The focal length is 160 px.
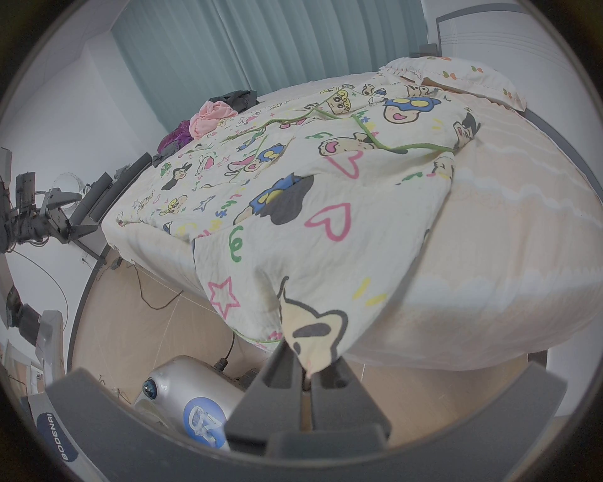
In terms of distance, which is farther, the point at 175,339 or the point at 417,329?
the point at 175,339

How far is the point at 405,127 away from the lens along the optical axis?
8.6 cm

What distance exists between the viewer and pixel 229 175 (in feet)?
0.505

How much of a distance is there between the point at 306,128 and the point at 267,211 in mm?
89

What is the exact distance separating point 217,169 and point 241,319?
170 mm

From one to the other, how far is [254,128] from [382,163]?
26.8 centimetres

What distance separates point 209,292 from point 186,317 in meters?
0.679

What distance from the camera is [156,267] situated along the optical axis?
22.6 centimetres

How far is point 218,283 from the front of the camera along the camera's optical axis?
0.117 meters

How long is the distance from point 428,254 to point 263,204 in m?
0.111

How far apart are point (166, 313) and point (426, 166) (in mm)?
984

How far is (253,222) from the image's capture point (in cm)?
11.7

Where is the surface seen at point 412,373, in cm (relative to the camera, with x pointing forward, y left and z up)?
(29.7, -29.2, -34.5)

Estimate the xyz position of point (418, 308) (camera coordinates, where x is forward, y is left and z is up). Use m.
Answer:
(0.068, -0.060, -0.034)

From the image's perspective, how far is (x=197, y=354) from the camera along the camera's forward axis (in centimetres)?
46.6

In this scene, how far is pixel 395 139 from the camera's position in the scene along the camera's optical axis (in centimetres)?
8.7

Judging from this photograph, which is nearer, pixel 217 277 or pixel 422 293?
pixel 422 293

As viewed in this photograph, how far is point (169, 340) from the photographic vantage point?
521 mm

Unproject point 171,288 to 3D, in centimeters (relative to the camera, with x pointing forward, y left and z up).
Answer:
(69.6, 68.2, -24.7)

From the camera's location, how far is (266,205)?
118 mm

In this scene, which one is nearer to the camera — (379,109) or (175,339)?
(379,109)

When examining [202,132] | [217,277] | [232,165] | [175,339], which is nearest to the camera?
[217,277]

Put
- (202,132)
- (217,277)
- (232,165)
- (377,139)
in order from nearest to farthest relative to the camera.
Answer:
(377,139) → (217,277) → (232,165) → (202,132)
